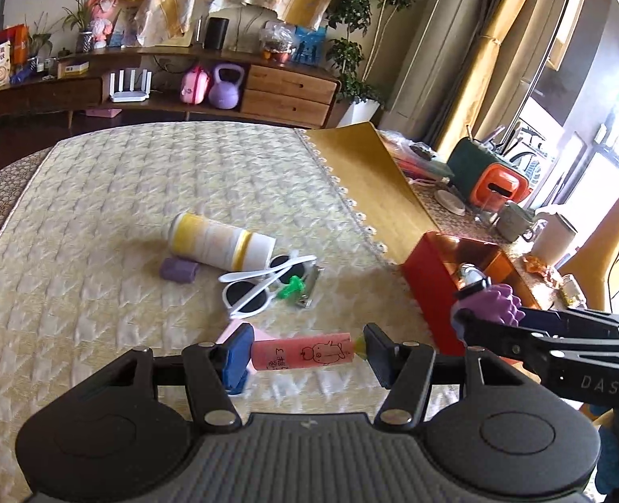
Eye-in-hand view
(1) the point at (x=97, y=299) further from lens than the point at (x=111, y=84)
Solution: no
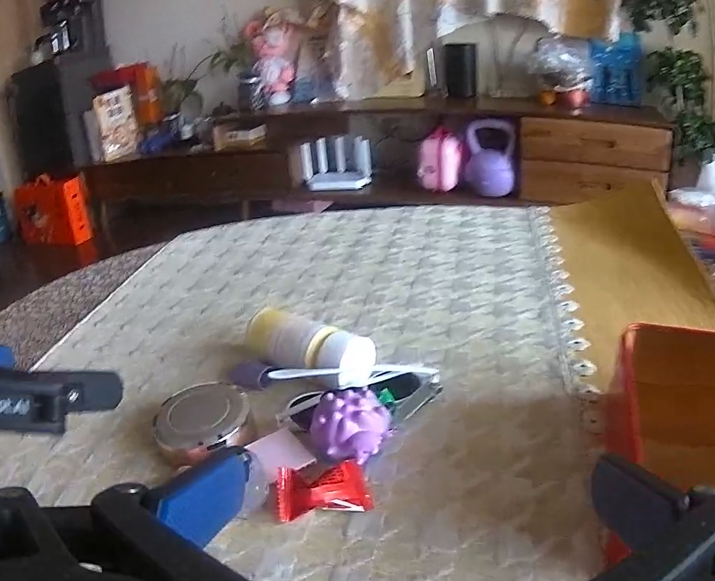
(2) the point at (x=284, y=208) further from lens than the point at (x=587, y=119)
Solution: yes
